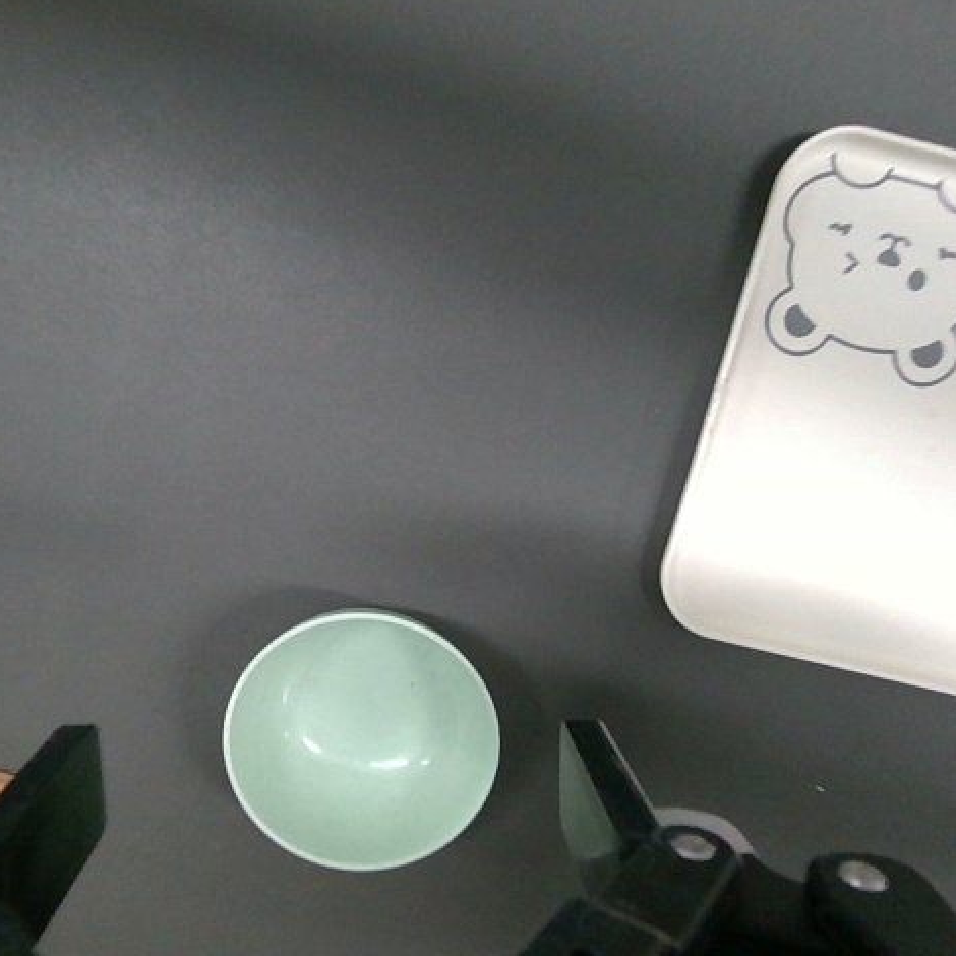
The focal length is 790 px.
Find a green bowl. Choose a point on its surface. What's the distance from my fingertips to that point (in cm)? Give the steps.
Where the fingertips would meet: at (334, 774), depth ~ 16.4 cm
Green bowl: at (361, 739), depth ~ 42.5 cm
Ahead = object depth - fingertip depth = 42.5 - 16.4 = 26.1 cm
Right of the fingertips ~ -0.2 cm
Down from the fingertips ~ 8.0 cm
Distance = sqrt(ahead**2 + right**2 + down**2) = sqrt(26.1**2 + (-0.2)**2 + 8.0**2) = 27.3 cm
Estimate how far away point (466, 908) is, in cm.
45.3
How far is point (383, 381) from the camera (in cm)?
40.9
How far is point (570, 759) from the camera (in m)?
0.143
